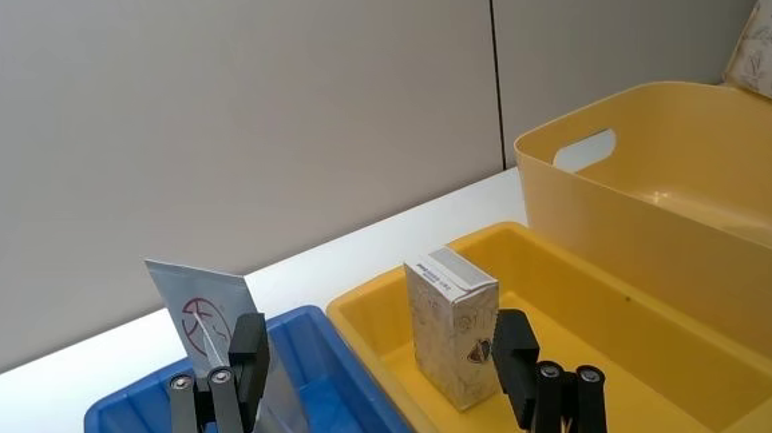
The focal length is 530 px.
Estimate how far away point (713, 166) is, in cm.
47.0
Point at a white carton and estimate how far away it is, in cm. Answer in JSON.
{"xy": [451, 294], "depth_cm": 32.5}
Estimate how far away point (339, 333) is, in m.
0.38
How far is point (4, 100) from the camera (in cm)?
42.0
